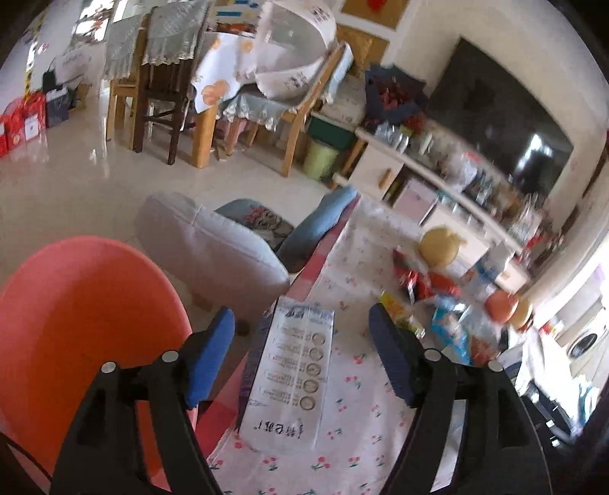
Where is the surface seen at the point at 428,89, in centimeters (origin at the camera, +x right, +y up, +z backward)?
(83.9, 104.6, -110.2)

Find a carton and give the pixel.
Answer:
(291, 377)

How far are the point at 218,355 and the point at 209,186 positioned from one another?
1.178 meters

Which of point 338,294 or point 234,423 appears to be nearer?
point 234,423

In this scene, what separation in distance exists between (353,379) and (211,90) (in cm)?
123.0

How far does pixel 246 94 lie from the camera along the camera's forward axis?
3.586ft

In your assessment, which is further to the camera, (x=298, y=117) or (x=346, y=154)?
(x=346, y=154)

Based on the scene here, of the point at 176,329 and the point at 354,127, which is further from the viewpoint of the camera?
the point at 354,127

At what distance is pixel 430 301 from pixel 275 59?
131.6 centimetres

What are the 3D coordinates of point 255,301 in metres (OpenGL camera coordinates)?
(-0.055, -0.064, -0.274)

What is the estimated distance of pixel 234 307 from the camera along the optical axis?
29.4 centimetres

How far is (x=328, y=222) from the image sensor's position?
366mm

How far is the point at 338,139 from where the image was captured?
1.350 metres

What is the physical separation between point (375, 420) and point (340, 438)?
4.2 cm

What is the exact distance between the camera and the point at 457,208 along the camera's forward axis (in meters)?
1.254

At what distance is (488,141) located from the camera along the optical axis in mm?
1078

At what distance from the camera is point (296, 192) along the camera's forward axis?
134.0 centimetres

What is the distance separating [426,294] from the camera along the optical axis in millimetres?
295

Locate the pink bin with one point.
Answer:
(69, 335)
